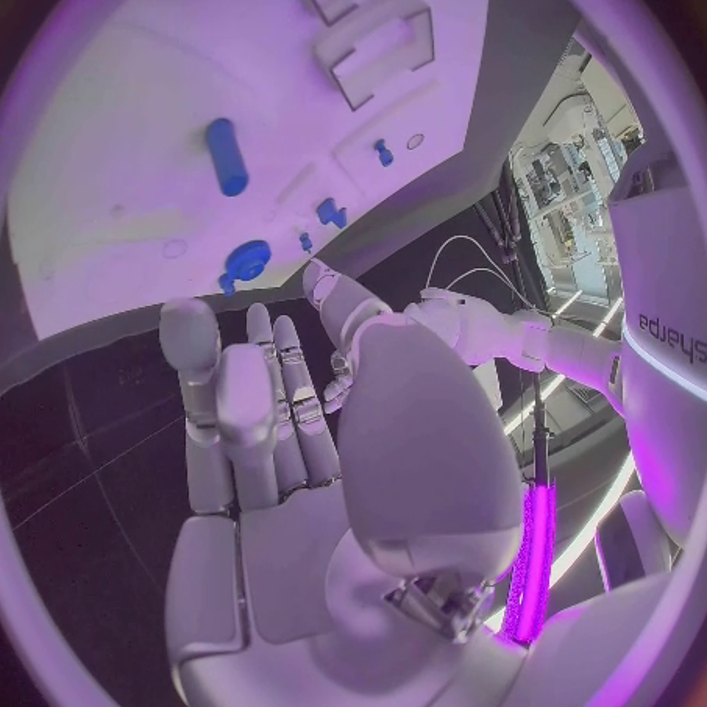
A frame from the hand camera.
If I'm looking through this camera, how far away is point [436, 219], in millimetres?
Approximately 565 millimetres.
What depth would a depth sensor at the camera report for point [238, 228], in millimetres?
Approximately 186 millimetres.
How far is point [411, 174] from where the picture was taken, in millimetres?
Approximately 258 millimetres.
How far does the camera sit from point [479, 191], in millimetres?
Approximately 469 millimetres.
